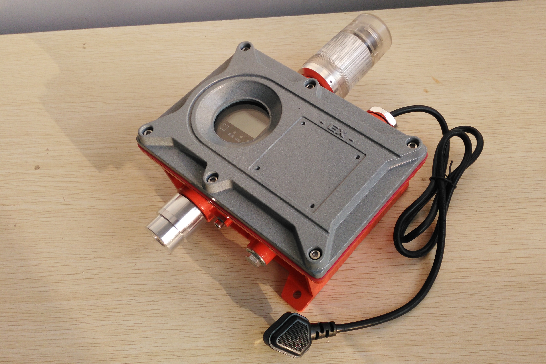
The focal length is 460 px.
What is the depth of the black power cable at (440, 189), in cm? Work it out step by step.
Endpoints: (435, 109), (292, 357)
Real span ≈ 29.7 cm
Span in pixels = √((435 − 292)² + (357 − 109)²) = 286 px
Distance from the camera = focal length × real span / span in pixels = 460 × 29.7 / 286 = 47.8 cm
